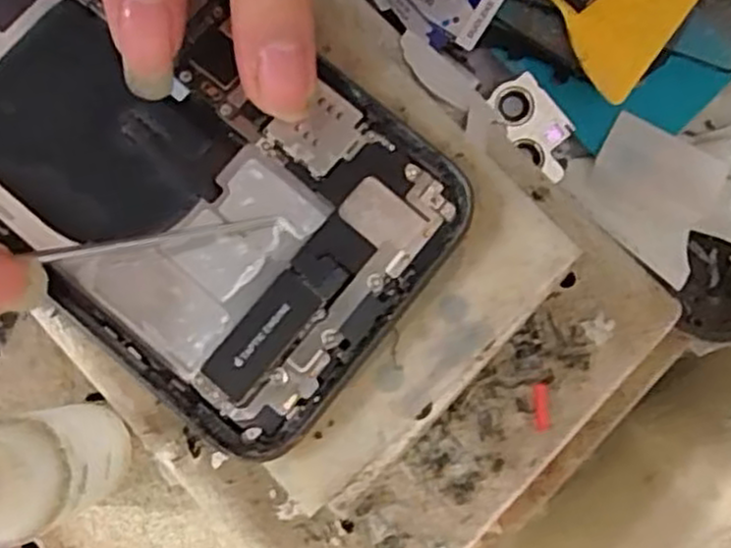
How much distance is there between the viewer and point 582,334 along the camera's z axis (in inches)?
8.46

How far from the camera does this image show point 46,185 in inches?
6.37

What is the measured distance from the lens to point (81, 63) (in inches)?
6.46

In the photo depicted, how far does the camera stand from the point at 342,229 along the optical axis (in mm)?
158

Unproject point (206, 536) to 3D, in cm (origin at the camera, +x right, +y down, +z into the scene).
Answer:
(-5.7, 9.3, 28.3)

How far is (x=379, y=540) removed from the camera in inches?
8.25

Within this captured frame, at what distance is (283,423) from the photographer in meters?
0.155

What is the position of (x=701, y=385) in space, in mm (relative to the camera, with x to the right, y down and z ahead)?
(176, 57, 402)

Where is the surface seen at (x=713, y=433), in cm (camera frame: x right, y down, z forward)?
(16.1, 7.2, 35.7)

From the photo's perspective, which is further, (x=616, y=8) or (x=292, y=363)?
(x=616, y=8)

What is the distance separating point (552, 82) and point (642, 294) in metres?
0.106

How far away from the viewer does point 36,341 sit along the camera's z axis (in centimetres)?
28.9

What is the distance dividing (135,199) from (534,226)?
87mm

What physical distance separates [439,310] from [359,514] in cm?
7.5

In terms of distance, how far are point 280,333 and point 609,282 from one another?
0.355ft

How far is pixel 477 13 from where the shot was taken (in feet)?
0.899

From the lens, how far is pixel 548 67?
11.15 inches

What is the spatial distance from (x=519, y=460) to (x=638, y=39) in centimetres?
15.5

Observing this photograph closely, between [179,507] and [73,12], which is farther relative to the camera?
[179,507]

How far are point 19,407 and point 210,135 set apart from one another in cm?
17.5

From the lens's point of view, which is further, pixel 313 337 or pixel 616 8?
pixel 616 8
